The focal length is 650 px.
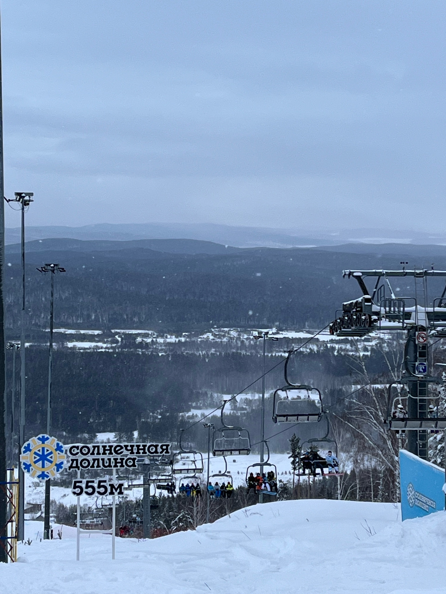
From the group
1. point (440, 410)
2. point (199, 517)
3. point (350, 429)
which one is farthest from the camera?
point (350, 429)

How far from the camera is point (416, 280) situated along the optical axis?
1895 cm

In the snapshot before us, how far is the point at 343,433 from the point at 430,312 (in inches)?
2019

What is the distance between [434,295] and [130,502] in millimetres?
63129

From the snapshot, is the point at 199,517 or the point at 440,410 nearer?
the point at 440,410

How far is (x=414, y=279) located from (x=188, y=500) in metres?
49.6

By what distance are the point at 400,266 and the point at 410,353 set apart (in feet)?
8.30

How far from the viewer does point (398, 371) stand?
2052 inches

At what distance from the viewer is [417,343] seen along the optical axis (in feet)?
58.7

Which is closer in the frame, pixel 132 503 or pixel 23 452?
pixel 23 452

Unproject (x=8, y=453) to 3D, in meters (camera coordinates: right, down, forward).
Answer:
(-15.50, 11.29, 46.94)

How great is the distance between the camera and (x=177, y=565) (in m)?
9.60

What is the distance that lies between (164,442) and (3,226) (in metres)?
9.36

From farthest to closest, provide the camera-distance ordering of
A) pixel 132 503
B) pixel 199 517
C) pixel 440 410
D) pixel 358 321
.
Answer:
1. pixel 132 503
2. pixel 199 517
3. pixel 440 410
4. pixel 358 321

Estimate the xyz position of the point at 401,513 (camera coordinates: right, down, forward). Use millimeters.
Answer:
(3605, 4372, 13102)

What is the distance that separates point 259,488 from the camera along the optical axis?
87.8 feet

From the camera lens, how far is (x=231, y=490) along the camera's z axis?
3023cm

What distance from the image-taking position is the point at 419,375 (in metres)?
17.6

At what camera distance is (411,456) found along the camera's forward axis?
12.0 meters

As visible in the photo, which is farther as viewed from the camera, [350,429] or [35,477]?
[350,429]

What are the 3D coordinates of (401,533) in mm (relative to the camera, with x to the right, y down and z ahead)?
(2617, 3474, 9562)

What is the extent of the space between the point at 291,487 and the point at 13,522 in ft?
186

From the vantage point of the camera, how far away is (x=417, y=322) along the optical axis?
704 inches
